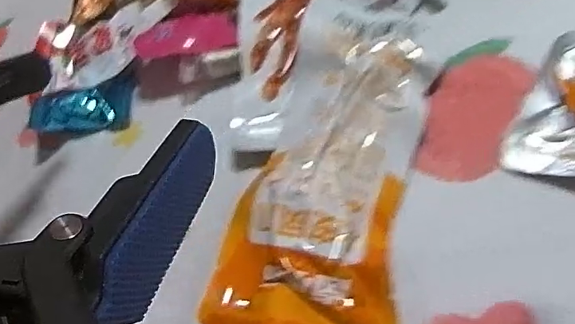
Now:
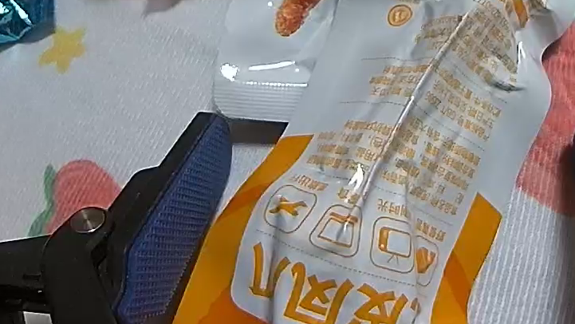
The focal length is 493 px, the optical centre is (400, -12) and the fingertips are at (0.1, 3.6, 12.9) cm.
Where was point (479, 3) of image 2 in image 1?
[371, 63]
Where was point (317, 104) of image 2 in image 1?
[289, 135]
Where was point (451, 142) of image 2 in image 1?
[363, 142]
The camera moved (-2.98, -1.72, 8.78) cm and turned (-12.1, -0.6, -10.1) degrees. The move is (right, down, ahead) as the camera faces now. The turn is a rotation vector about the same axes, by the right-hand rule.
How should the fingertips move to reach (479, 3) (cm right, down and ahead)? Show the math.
Same point in image 1: (371, 63)
Lens distortion: small
With the camera's turn undone = (371, 63) rotated by (12.1, 0.6, 10.1) degrees = (373, -47)
Disparity in x = 373 - 479 = -106 px
Pixels from centre = 373 - 400 = -27 px
Depth = (focal length · move right - pixels from centre · move ahead) / disparity = (493 · (-2.98) - (-27) · 8.78) / (-106) = (-1469.14 - (-237.06)) / (-106) = -1232.08 / (-106) = 11.6 cm
Right of the camera = (x - centre x) · depth / focal length = (479 - 400) · 11.6 / 493 = 1.9 cm
Down from the camera = (y - centre y) · depth / focal length = (3 - (-12)) · 11.6 / 493 = 0.4 cm
From the fingertips = (right, down, depth) - fingertips = (1.9, 0.4, 11.6) - (0.1, 3.6, 12.9) = (1.8, -3.2, -1.3) cm
Between the fingers? no
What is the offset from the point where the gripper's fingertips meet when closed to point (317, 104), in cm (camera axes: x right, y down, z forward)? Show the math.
Same point in image 1: (289, 135)
Lens distortion: small
With the camera's turn undone = (289, 135) rotated by (12.1, 0.6, 10.1) degrees = (284, 7)
Disparity in y = 7 - 104 = -97 px
Pixels from centre = 7 - (-12) = 19 px
Depth = (focal length · move down - pixels from centre · move ahead) / disparity = (493 · (-1.72) - 19 · 8.78) / (-97) = (-847.96 - 166.82) / (-97) = -1014.78 / (-97) = 10.5 cm
Right of the camera = (x - centre x) · depth / focal length = (317 - 400) · 10.5 / 493 = -1.8 cm
Down from the camera = (y - centre y) · depth / focal length = (104 - (-12)) · 10.5 / 493 = 2.5 cm
From the fingertips = (right, down, depth) - fingertips = (-1.8, 2.5, 10.5) - (0.1, 3.6, 12.9) = (-1.9, -1.1, -2.4) cm
Between the fingers? maybe
